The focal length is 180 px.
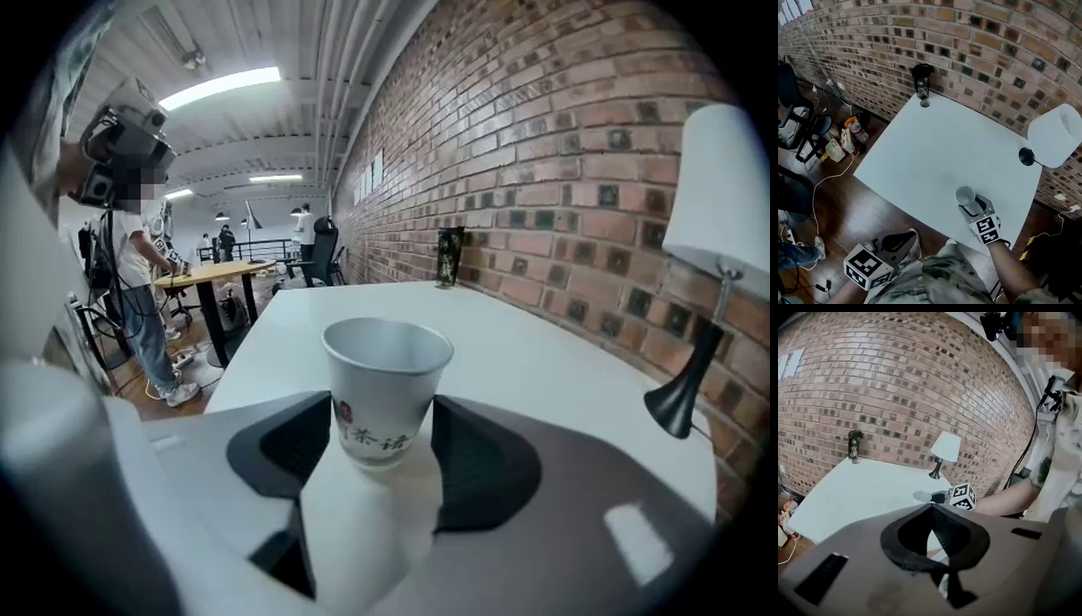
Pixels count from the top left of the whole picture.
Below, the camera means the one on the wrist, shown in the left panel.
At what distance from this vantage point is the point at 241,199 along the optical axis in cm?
359.8

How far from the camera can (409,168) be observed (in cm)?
88.8

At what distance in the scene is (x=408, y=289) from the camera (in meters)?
0.561

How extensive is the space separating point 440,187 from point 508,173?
13.25 inches

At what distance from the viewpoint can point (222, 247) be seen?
3.820 metres

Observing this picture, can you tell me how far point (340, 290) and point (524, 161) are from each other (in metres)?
0.629

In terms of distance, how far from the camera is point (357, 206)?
220.0cm

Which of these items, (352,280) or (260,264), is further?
(352,280)

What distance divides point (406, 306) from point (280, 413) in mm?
379

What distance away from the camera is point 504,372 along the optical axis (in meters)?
0.208

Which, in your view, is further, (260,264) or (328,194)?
(328,194)

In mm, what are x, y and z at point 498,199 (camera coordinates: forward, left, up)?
(439, -336, 310)

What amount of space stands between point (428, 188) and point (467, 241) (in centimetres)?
36.6

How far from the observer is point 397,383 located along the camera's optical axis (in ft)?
0.240

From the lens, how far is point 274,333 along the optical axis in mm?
286

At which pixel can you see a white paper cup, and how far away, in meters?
(385, 393), 0.073 meters

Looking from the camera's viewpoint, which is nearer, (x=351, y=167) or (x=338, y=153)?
(x=351, y=167)

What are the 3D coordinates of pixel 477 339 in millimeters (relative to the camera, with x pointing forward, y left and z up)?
(291, -160, -57)
